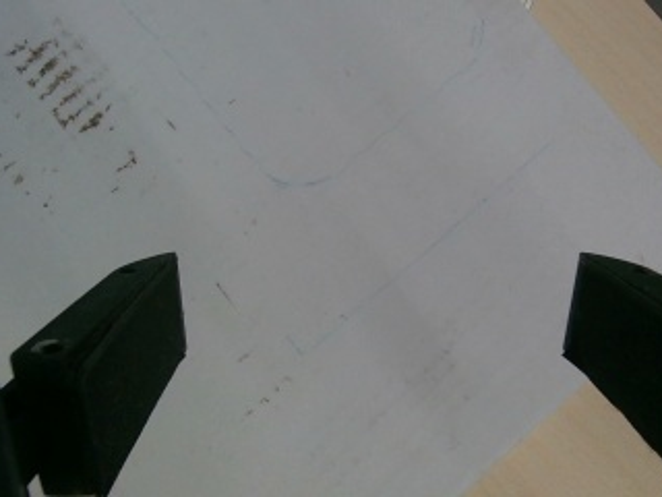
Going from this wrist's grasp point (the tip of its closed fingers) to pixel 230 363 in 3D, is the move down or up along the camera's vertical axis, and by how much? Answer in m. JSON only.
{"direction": "down", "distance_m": 0.059}

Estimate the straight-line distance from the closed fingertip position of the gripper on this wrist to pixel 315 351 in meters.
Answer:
0.162

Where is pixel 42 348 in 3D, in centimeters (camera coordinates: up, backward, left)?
(-1.4, -6.2, 4.0)

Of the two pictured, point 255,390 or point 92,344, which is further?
point 255,390

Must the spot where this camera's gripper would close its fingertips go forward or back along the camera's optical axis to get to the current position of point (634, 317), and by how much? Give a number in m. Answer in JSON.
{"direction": "back", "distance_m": 0.036}

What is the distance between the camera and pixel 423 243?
274 mm

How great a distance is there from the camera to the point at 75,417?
61mm

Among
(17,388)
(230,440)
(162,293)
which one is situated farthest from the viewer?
(230,440)

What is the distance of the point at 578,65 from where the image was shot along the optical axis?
0.968 feet

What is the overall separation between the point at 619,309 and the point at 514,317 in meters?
0.204

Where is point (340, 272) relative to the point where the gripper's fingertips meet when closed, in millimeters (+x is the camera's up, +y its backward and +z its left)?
(-6, -158, 3)

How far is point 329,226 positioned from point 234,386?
0.109 metres

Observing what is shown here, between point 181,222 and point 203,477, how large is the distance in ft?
0.485

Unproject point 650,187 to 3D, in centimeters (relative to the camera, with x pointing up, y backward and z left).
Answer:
(3.9, -28.6, -20.5)

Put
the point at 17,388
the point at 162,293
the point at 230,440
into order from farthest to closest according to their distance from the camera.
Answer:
the point at 230,440, the point at 162,293, the point at 17,388

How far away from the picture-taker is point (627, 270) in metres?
0.082

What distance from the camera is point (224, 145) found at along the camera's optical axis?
0.274m

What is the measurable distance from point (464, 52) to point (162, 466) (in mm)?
311

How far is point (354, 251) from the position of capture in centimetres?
27.2

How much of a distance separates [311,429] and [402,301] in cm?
9.2

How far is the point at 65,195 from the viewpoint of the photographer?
0.873 feet

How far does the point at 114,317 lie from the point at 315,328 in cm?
20.0

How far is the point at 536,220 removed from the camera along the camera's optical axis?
28.0 centimetres

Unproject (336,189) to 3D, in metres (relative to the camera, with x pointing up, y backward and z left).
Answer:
(0.036, -0.275, -0.003)

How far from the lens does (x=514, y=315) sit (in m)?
0.273

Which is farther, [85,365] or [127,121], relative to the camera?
[127,121]

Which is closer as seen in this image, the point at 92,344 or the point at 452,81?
the point at 92,344
